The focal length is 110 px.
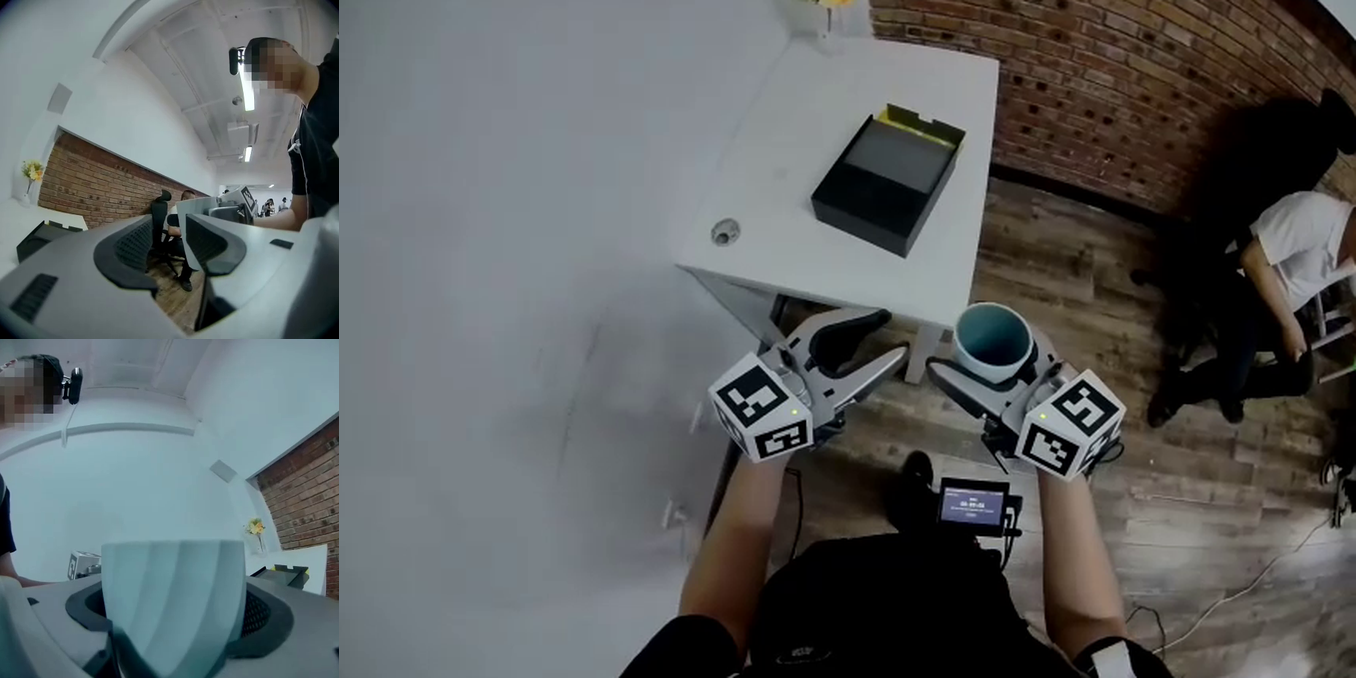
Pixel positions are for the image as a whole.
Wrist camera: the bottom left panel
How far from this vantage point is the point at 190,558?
6.1cm

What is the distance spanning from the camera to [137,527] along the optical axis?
2.151 ft

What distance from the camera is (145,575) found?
5.9 centimetres

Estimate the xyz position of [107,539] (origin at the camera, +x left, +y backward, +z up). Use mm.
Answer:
(346, -583, -169)

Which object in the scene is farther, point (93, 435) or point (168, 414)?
point (168, 414)

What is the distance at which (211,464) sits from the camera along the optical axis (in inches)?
36.95

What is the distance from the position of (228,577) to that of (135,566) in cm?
5.7

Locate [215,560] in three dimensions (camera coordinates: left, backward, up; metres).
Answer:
(-0.026, -0.060, -0.030)

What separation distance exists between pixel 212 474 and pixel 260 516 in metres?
0.54

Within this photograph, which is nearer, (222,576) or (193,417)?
(222,576)

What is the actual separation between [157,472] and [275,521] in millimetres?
1056

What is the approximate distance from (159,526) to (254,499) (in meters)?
0.79

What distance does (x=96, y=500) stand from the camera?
0.63m

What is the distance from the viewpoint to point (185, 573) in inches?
2.28

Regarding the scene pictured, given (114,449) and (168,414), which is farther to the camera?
(168,414)

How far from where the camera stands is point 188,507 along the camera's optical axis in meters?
0.79

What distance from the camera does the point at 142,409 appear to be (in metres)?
0.99

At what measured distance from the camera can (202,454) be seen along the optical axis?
3.353 feet

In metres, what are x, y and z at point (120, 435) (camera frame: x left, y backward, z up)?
(0.422, -0.866, 0.629)

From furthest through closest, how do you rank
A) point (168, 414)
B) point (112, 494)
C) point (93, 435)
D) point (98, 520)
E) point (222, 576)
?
1. point (168, 414)
2. point (93, 435)
3. point (112, 494)
4. point (98, 520)
5. point (222, 576)

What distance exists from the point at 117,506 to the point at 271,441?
113.8 centimetres

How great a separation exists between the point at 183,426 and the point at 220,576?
130.5cm

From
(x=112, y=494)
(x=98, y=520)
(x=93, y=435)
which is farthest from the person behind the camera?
(x=93, y=435)
